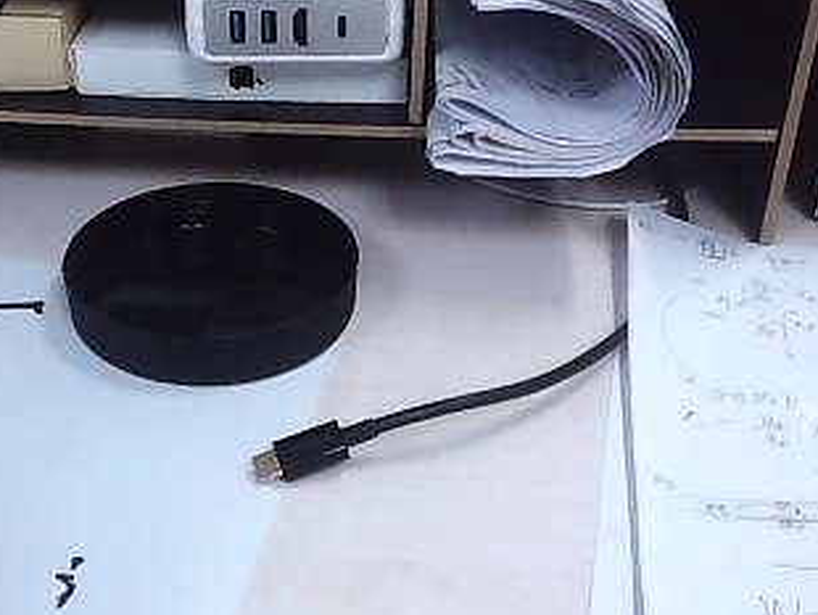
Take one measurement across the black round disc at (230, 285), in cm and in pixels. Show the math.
Real size ~ 9.5 cm
Endpoints: (64, 285), (354, 285)
Size in pixels = 354 - 64 = 290 px
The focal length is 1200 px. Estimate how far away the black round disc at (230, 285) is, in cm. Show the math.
Distance from the camera = focal length * real size / size in pixels = 1200 * 9.5 / 290 = 39.3 cm
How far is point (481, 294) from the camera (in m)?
0.41
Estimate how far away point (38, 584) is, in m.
0.30
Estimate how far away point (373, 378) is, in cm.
37.4
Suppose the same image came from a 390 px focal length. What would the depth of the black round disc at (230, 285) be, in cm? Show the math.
Distance from the camera = focal length * real size / size in pixels = 390 * 9.5 / 290 = 12.8 cm
